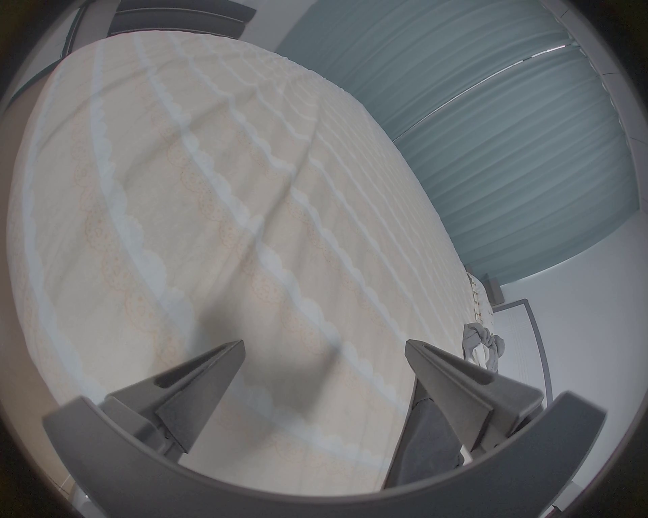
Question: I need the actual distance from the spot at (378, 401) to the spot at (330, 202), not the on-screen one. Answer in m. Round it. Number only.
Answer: 0.24

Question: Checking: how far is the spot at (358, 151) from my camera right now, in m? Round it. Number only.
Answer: 0.37

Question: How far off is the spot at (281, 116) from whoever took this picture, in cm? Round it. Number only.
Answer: 21

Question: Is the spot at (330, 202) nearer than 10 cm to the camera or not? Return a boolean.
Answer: False

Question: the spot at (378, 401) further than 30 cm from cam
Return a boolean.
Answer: False

